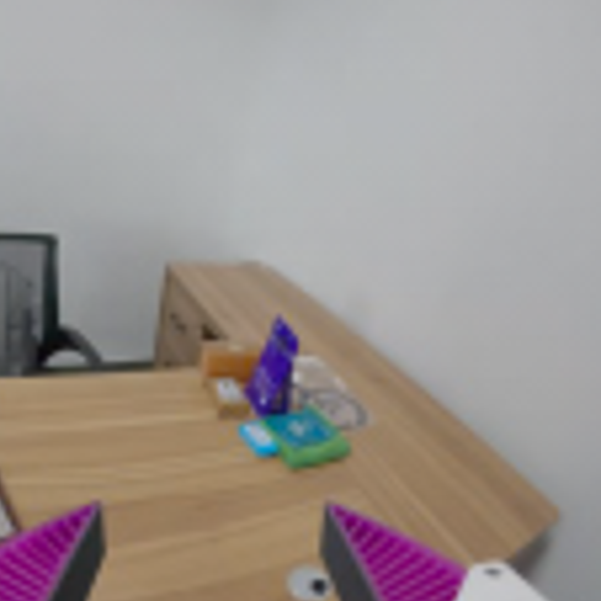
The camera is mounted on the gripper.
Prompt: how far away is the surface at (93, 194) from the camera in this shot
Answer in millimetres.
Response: 1801 mm

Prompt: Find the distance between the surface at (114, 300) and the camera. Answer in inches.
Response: 80 in

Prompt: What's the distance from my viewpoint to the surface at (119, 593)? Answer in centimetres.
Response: 48 cm

